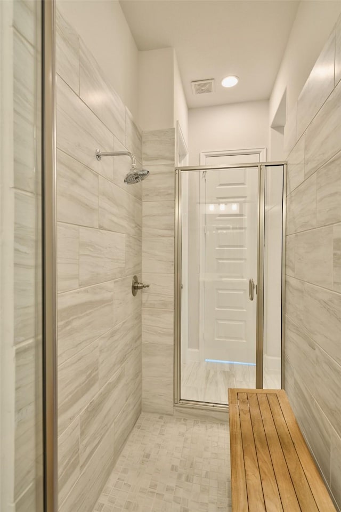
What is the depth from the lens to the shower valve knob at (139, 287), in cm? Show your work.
Edges: (135, 275), (135, 296)
Physical size across the line of sight ≈ 13.8 cm
Size in pixels = 296 − 275 = 21 px
Focal length ≈ 280 px
Distance from the camera = focal length × physical size / size in pixels = 280 × 13.8 / 21 = 184.0 cm
